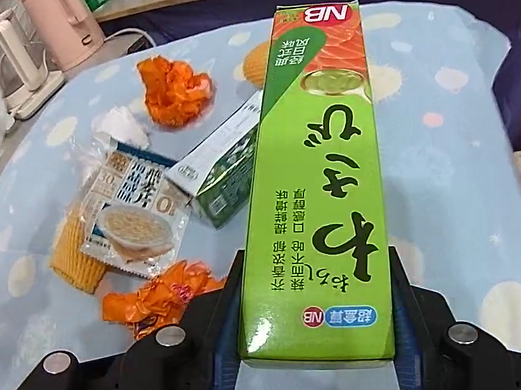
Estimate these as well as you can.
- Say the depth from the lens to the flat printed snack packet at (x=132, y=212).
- 29.5 cm
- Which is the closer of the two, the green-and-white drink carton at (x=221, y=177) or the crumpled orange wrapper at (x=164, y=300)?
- the crumpled orange wrapper
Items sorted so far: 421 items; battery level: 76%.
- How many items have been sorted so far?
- So far, 421 items have been sorted.
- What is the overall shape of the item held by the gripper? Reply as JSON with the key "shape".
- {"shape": "long rectangular box"}
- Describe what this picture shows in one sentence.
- A black gripper holds a long green wasabi box over a light blue patterned cloth, with crumpled orange wrappers, a printed packet and a small carton lying nearby.
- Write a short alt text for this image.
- A gripper holds a green box above a cluttered table covered with a blue spotted cloth.
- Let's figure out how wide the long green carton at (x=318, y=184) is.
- 3.8 cm
